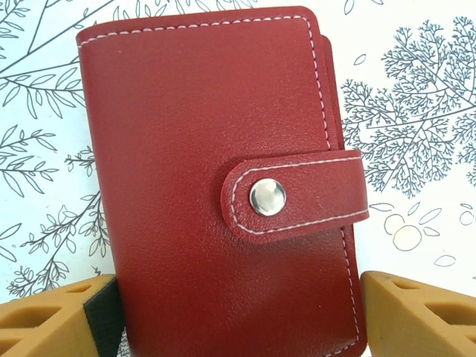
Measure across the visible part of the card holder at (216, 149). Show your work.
Physical size ≈ 7.0 cm
Opposite edges: (104, 208), (362, 170)
Apparent size = √((362 - 104)² + (208 - 170)²) = 261 px
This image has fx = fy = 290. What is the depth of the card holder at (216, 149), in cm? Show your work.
Distance = focal length · physical size / apparent size = 290 · 7.0 / 261 = 7.8 cm
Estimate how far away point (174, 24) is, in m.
0.076
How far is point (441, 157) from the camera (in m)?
0.108
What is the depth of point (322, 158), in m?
0.076
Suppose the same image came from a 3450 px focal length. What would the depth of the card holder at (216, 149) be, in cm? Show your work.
Distance = focal length · physical size / apparent size = 3450 · 7.0 / 261 = 92.5 cm
